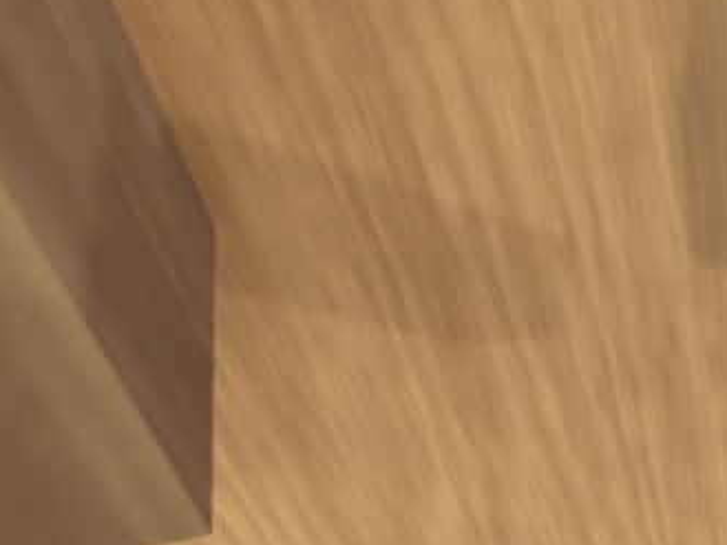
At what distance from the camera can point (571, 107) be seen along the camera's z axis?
0.100 meters

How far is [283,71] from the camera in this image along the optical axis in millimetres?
94

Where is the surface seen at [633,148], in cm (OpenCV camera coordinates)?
(2.5, -1.2, 10.3)

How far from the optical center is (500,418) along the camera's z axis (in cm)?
12.7

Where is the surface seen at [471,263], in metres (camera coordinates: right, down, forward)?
(0.011, -0.001, 0.111)

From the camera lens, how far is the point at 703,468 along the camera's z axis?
137mm

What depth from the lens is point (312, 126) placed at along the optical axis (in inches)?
3.86

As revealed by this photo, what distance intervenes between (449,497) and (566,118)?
5.6 centimetres

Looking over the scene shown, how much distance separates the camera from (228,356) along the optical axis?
0.381 ft

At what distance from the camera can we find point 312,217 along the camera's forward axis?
105 millimetres

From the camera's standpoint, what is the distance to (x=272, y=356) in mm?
117

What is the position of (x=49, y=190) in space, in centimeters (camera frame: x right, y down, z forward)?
(-1.9, -0.5, 6.2)

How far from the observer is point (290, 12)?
90 millimetres
